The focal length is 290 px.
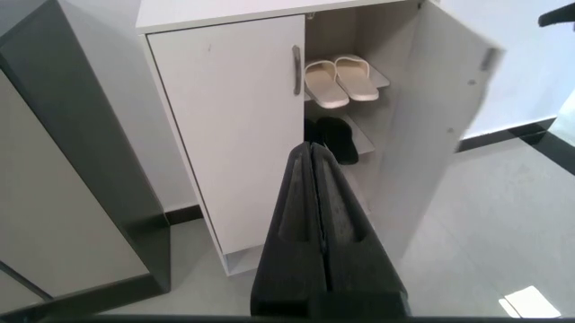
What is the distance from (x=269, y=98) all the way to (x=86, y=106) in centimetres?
38.4

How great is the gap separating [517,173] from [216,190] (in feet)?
3.987

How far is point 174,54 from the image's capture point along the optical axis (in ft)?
1.451

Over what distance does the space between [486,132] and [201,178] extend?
51.08 inches

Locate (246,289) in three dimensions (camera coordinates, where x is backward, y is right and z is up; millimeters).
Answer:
(-908, -116, -374)

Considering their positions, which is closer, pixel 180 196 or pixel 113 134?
pixel 113 134

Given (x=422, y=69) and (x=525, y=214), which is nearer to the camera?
(x=422, y=69)

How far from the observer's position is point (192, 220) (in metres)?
1.089

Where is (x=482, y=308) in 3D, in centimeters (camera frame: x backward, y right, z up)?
(-84.9, 56.9, -40.7)

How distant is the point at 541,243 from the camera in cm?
98.5

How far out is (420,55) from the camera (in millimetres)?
579

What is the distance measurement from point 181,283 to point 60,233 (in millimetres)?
411

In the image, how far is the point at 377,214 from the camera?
92.4cm

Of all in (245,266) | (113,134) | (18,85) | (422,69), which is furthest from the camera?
(245,266)

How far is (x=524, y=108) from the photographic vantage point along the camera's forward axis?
1.277 m

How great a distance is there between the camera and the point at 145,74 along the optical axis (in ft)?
2.352

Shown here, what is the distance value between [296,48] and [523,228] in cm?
105.6

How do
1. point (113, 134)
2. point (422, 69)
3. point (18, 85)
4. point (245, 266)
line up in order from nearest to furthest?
point (18, 85)
point (422, 69)
point (113, 134)
point (245, 266)

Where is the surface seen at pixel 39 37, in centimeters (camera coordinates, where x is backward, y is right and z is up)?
(-48.8, -40.3, 21.5)

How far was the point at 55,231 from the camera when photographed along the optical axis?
608mm

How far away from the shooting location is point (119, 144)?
751 millimetres

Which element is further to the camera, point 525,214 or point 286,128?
point 525,214

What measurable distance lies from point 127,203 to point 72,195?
0.544ft
